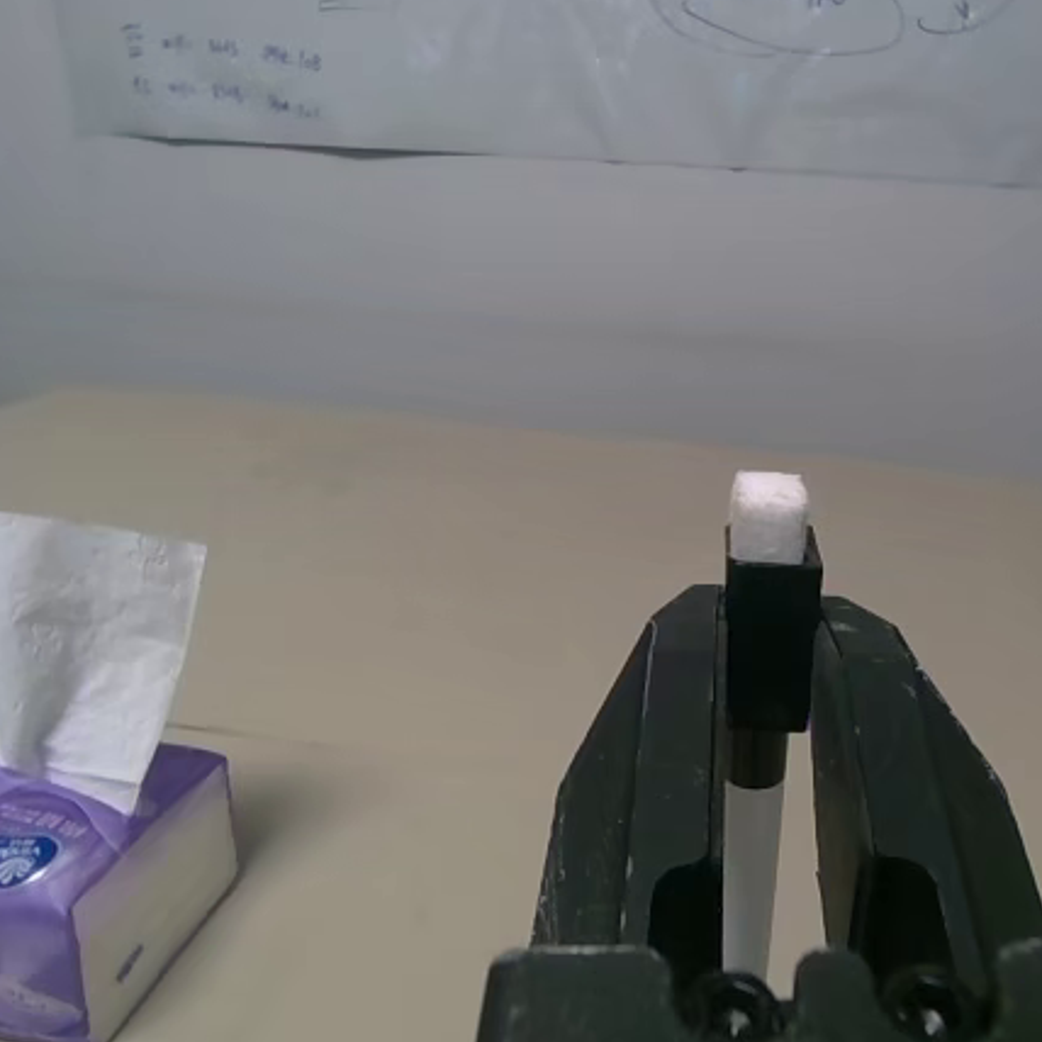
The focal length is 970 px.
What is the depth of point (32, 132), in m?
1.444
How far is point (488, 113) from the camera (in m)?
1.347
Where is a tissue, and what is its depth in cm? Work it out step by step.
Location: (45, 629)
Edges: (6, 768), (52, 521)
Size in the image = √((52 - 6)² + (768 - 521)²) = 251 px
Real size ≈ 8.9 cm
Depth = focal length × real size / size in the image = 970 × 8.9 / 251 = 34.4 cm
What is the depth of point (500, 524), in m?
0.801
